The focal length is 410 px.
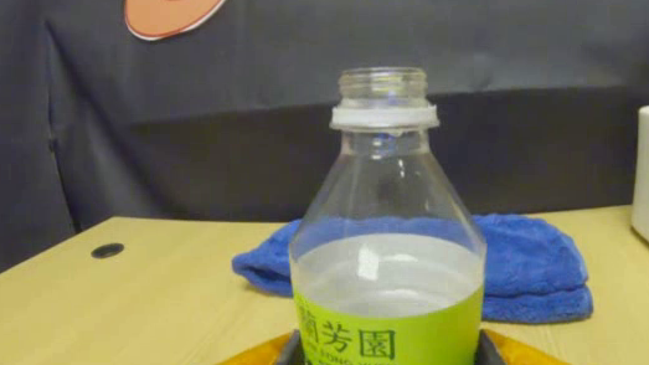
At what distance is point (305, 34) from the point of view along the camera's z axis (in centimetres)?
52.0

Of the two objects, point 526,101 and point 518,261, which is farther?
point 526,101

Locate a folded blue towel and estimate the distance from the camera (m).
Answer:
(525,266), 0.288 m

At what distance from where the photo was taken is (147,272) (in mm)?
468

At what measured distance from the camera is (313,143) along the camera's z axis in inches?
21.95

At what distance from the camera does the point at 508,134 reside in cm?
44.0

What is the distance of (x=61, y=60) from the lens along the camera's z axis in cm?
78.5

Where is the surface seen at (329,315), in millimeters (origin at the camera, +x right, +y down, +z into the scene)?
(0, 40, 101)

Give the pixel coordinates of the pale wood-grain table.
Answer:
[66,328]

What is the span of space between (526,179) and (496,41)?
198 millimetres

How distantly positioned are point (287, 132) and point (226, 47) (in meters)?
0.186

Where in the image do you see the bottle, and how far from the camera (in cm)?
(389, 291), 9.7 cm

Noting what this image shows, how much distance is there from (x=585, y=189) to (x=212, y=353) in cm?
46.4

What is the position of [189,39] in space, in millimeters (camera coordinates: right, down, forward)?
(-238, -267, 611)

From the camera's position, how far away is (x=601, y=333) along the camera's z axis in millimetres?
221

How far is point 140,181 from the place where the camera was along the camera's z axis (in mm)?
738

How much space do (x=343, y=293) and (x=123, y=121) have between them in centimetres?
75.8

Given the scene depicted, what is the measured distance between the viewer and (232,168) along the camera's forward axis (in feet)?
2.067

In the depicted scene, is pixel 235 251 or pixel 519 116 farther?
pixel 235 251

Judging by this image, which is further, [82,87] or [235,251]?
[82,87]
